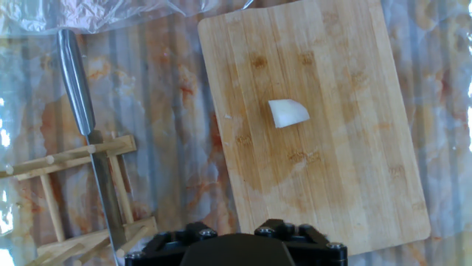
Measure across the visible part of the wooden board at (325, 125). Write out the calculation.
True size: about 23.2 cm
Opposite edges: (223, 148), (404, 109)
Size in the image = sqrt((404 - 223)^2 + (148 - 109)^2) = 185 px
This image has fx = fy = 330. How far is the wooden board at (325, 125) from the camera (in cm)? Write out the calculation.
Depth = focal length * true size / size in the image = 330 * 23.2 / 185 = 41.4 cm
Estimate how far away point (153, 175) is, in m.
0.438
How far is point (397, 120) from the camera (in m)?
0.418
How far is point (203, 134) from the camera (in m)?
0.437
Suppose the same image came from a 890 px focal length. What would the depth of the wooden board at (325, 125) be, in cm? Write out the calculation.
Depth = focal length * true size / size in the image = 890 * 23.2 / 185 = 111.6 cm
